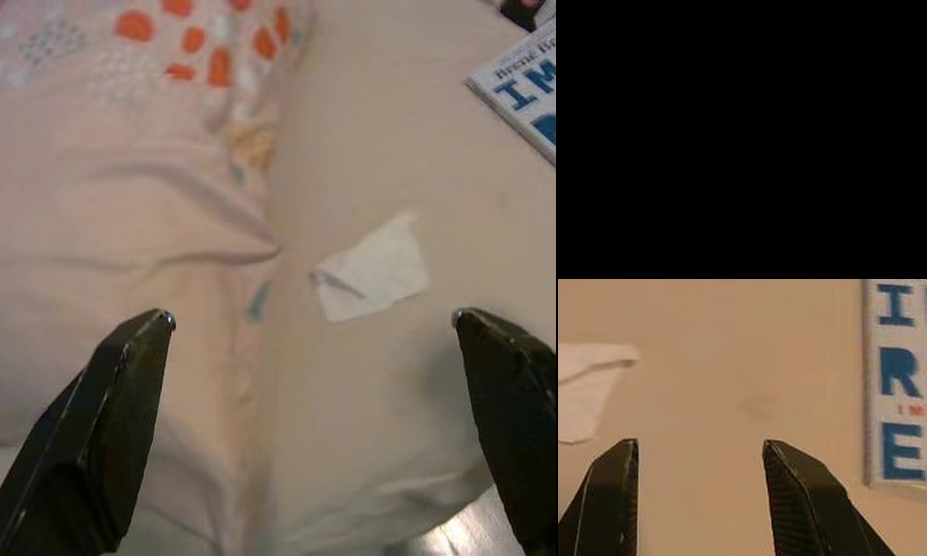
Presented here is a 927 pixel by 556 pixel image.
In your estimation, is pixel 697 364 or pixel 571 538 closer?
pixel 571 538

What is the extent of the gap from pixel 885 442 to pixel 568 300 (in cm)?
23.4

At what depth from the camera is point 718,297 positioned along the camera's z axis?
395mm

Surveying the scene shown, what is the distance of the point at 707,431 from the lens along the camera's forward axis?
0.346 m

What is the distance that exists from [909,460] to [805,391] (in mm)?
77

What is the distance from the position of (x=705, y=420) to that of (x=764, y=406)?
4.1 cm

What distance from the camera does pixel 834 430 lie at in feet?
1.188

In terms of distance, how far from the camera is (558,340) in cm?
35.3

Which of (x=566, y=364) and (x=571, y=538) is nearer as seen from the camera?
(x=571, y=538)

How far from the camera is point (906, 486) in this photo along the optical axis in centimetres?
35.5

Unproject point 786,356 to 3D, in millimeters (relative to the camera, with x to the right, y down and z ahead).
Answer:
(30, -43, 381)

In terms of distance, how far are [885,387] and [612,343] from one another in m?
0.185

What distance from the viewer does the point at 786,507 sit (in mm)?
97

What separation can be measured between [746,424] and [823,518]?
268 millimetres

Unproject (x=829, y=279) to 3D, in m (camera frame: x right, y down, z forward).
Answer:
(0.065, -0.107, 0.422)

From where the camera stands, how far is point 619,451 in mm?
102

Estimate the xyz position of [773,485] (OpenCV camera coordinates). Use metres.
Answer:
(0.006, 0.013, 0.109)

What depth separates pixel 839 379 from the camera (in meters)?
0.380

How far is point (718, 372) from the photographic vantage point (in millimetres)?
366

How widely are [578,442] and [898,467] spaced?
0.196 metres
